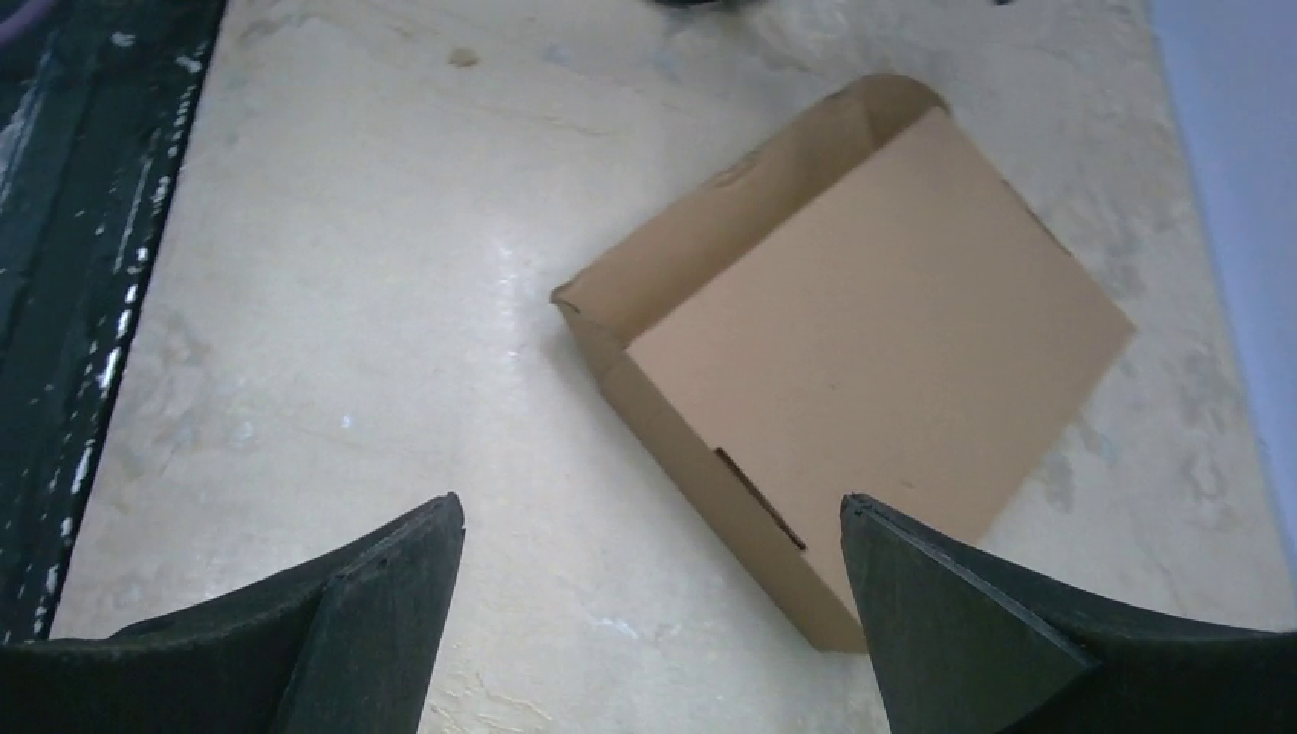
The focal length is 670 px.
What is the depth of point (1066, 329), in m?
0.375
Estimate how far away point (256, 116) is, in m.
0.349
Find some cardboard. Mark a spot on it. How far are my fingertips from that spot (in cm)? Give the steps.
Where the fingertips would meet: pixel (652, 494), depth ≈ 14.8 cm
Cardboard: pixel (849, 332), depth ≈ 33.4 cm
Forward = object depth - fingertip depth = 33.4 - 14.8 = 18.6 cm
Right of the fingertips ≈ 9.7 cm
Down from the fingertips ≈ -4.8 cm
Distance = √(forward² + right² + down²) = √(18.6² + 9.7² + (-4.8)²) = 21.5 cm
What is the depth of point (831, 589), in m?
0.292
